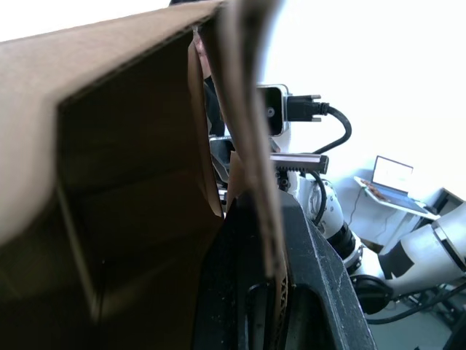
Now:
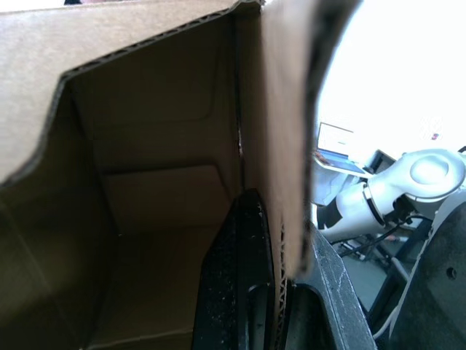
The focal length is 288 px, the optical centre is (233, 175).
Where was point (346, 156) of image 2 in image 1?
[406, 193]
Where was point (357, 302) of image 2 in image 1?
on the gripper
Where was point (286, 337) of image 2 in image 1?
on the gripper
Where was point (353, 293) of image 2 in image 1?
on the gripper
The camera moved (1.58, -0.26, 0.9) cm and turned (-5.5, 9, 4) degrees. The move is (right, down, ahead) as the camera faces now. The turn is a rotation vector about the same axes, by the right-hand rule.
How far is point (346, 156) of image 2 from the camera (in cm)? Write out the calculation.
Match in image 1: (406, 193)
Lens distortion: small
Without the rotation = (406, 193) rotated by (5.5, -9, -4) degrees = (349, 155)
Disparity in x = 349 - 346 = 3 px, too small to triangulate
Estimated depth: about 106.5 cm
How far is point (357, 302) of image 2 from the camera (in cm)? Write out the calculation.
Match in image 1: it moves with the camera, so can't triangulate
Estimated depth: about 6.1 cm
